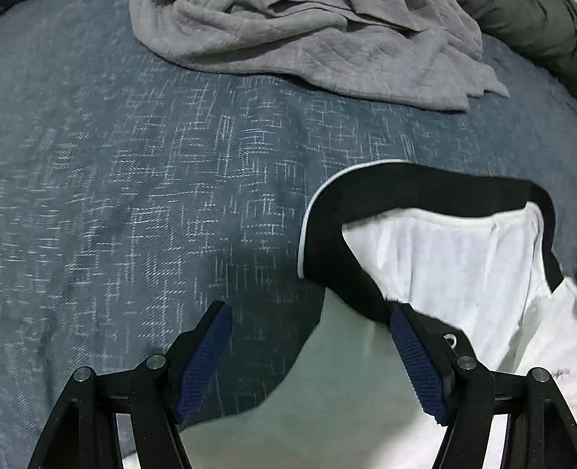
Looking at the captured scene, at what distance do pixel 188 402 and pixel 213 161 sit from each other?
0.14m

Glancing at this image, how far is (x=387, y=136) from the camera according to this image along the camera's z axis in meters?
0.20

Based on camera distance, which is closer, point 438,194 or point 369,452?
point 369,452

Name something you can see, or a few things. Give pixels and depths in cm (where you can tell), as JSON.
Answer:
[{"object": "crumpled grey garment", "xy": [310, 16], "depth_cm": 18.4}, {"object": "blue bedspread", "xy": [106, 175], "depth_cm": 14.3}, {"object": "white polo shirt", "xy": [459, 265], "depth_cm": 16.2}, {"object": "black collar", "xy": [427, 189], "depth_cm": 16.4}, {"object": "dark duvet", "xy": [536, 7]}]

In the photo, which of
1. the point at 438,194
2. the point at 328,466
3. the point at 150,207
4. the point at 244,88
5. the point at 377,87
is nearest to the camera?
the point at 328,466

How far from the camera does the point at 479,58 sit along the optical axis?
295 millimetres

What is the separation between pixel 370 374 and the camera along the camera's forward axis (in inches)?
4.95

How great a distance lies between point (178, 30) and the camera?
0.17 metres

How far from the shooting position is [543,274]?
0.587 ft

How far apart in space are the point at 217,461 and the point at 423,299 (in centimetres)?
14.1

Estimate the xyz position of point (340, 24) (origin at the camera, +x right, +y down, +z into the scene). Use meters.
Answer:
(0.045, -0.196, 0.205)

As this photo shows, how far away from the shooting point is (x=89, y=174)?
140mm

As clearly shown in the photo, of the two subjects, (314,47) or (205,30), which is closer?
(205,30)

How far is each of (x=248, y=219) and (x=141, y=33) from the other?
205 mm

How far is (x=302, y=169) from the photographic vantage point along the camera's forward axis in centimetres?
17.4

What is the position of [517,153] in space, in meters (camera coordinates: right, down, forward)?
(0.277, -0.099, 0.247)

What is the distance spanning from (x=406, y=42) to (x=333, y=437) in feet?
1.18

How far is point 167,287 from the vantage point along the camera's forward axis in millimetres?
133
